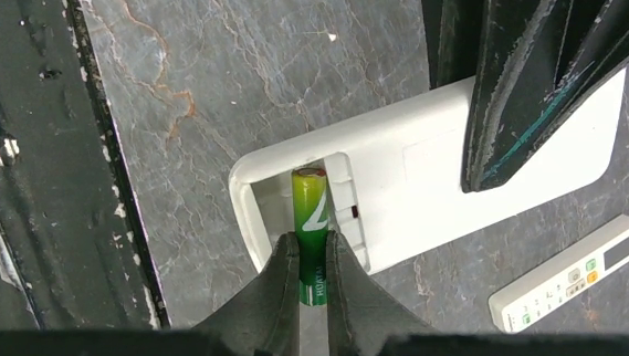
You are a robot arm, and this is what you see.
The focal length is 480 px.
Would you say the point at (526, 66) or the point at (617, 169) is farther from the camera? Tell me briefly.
The point at (617, 169), by depth.
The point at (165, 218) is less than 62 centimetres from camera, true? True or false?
true
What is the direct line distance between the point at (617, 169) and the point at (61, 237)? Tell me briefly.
Around 41.3 centimetres.
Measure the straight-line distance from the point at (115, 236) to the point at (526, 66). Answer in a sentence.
They're about 22.8 centimetres apart.
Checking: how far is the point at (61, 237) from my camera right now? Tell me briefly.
25.7 centimetres, roughly.
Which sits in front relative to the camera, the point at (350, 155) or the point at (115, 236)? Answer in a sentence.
The closer one is the point at (350, 155).
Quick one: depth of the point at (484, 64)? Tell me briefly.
Depth: 12.8 centimetres.
